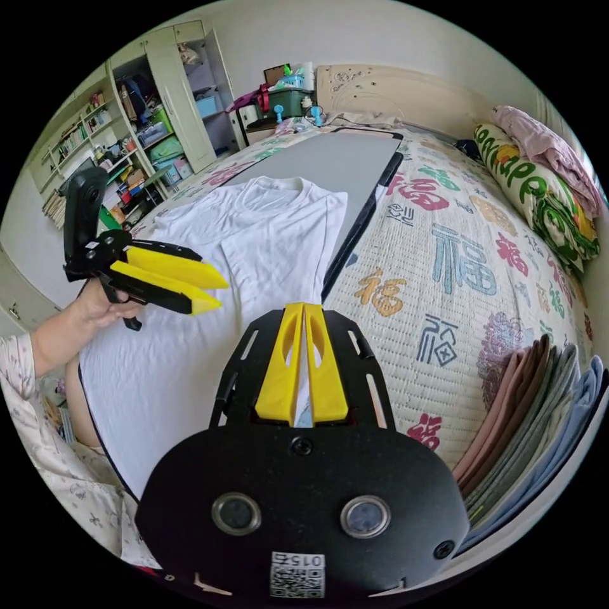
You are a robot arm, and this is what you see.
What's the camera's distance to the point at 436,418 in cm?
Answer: approximately 15.9 centimeters
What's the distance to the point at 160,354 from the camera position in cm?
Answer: approximately 22.8 centimeters
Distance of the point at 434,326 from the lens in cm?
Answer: approximately 21.2 centimeters
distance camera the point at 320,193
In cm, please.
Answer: approximately 34.2 centimeters
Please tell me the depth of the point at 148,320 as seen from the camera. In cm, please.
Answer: approximately 26.3 centimeters
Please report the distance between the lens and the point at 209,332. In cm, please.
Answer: approximately 23.4 centimeters
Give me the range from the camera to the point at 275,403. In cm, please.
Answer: approximately 6.2 centimeters
